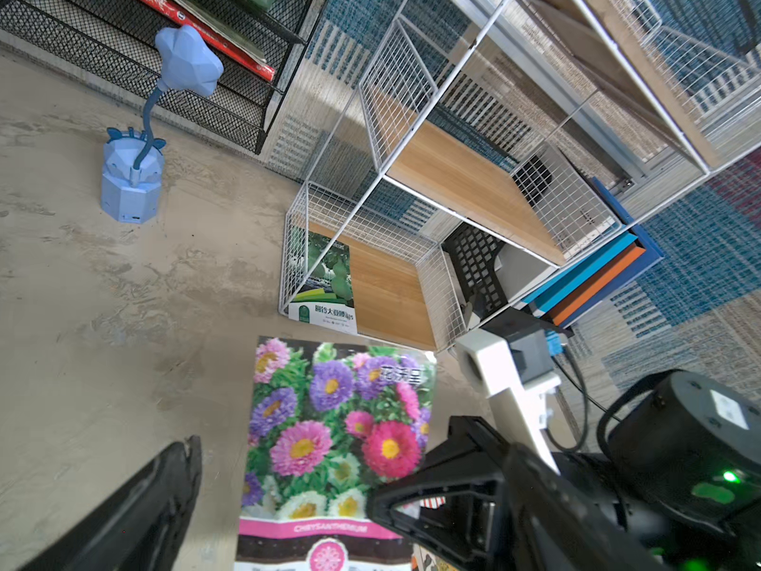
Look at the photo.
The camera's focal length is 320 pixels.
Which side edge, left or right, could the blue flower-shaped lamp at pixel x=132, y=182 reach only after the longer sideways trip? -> right
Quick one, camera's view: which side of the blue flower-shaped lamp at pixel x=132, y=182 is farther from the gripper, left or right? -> left
